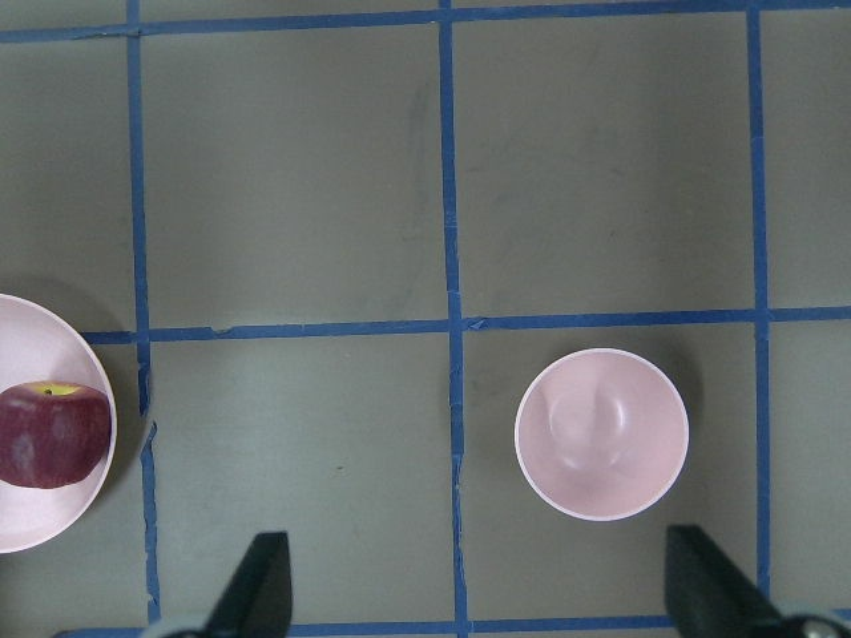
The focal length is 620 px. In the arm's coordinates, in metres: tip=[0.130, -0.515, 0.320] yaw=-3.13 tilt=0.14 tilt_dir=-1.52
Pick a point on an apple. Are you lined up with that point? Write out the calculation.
Apple: pixel (55, 422)
Spot straight below the gripper: (450, 411)
Error right in the picture ~ -0.264 m
Error up in the picture ~ 0.005 m
Picture right, in the arm's axes = (cos(yaw), sin(yaw)) = (cos(-3.13), sin(-3.13)) = (-1.000, -0.012)
Picture up, in the arm's axes = (-sin(yaw), cos(yaw)) = (0.012, -1.000)
Move = error right * picture right + error up * picture up = -0.264 * (-1.000, -0.012) + 0.005 * (0.012, -1.000) = (0.264, -0.002) m
Goal = tip + move = (0.130, -0.515) + (0.264, -0.002) = (0.394, -0.517) m
Distance to move = sqrt(0.264**2 + (-0.002)**2) = 0.264 m
Lined up (within 0.02 m)? 0.264 >= 0.02, so no
